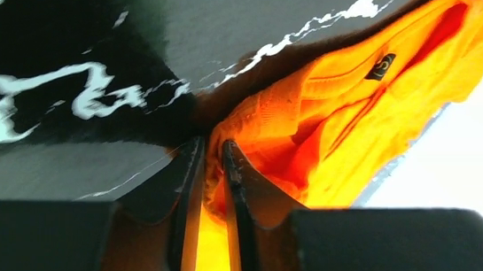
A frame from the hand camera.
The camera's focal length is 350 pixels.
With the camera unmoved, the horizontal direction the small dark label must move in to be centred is left.
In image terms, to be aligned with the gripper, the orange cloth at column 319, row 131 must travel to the left.
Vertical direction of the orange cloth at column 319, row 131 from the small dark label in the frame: down
